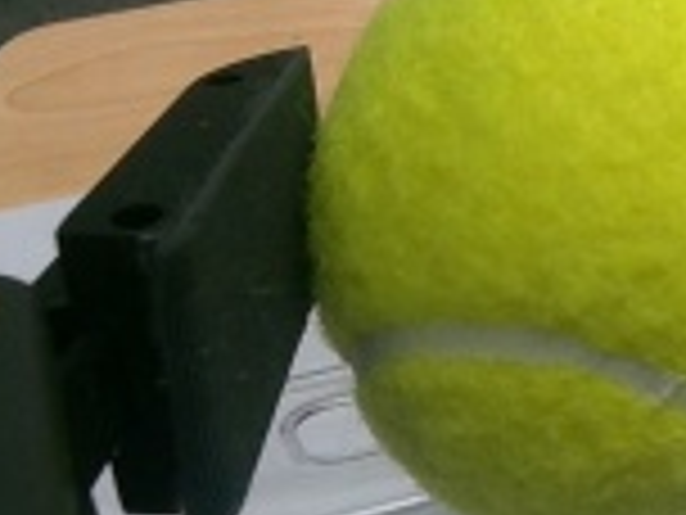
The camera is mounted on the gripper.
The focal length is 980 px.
Would you say the tennis ball located at (647, 214) lies more than 0.1m from where the camera is? Answer yes or no.
No.
dist the spot at pixel (60, 6) to the spot at pixel (110, 309)? I need it in m.
Roughly 1.387m.
The spot at pixel (60, 6): more than 2m from the lens or not? Answer yes or no.
No.
Check: the spot at pixel (304, 11) nearer than 0.23m to camera? Answer yes or no.
No.
Is the spot at pixel (92, 155) nearer to the camera than the spot at pixel (101, 377), or the other way round?
The spot at pixel (101, 377).
